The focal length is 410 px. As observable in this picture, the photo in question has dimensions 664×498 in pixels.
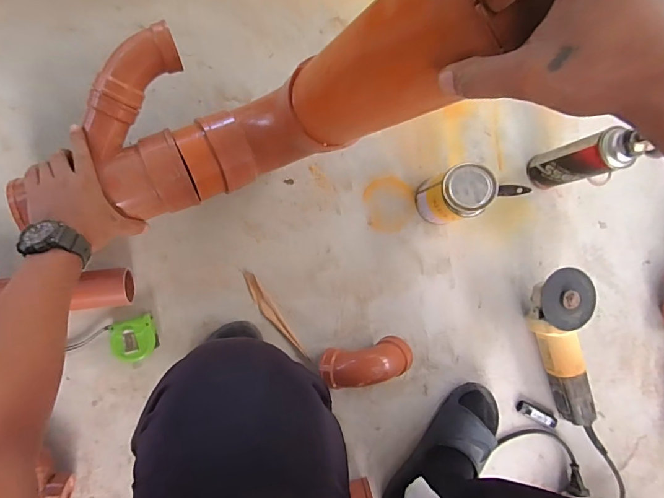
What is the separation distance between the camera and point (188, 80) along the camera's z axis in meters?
0.642

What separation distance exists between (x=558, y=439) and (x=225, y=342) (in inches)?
27.21

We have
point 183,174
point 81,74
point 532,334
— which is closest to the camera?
point 183,174

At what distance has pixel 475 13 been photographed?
250 mm

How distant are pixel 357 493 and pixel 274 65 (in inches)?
26.65

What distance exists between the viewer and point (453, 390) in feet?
2.298

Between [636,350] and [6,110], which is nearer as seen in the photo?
[6,110]

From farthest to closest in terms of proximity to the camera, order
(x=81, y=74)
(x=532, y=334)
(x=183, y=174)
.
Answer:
1. (x=532, y=334)
2. (x=81, y=74)
3. (x=183, y=174)

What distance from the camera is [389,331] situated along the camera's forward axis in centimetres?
68.9

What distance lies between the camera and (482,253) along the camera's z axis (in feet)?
2.411

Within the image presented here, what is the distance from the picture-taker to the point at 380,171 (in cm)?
69.9

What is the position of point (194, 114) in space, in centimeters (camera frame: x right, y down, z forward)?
(-22.3, -21.6, 64.2)

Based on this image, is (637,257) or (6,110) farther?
(637,257)

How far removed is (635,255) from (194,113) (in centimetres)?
83.0

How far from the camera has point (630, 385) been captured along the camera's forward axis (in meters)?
0.762

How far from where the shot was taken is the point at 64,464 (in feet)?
1.860

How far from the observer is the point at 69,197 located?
461 mm

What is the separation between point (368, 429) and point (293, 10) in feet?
2.341

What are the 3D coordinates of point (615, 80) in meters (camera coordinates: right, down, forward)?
(0.152, -0.091, 0.229)

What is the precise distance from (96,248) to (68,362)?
223 millimetres

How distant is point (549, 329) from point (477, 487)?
273 millimetres

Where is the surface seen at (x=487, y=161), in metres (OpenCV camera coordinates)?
(0.277, -0.156, 0.746)

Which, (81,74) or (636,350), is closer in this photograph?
(81,74)
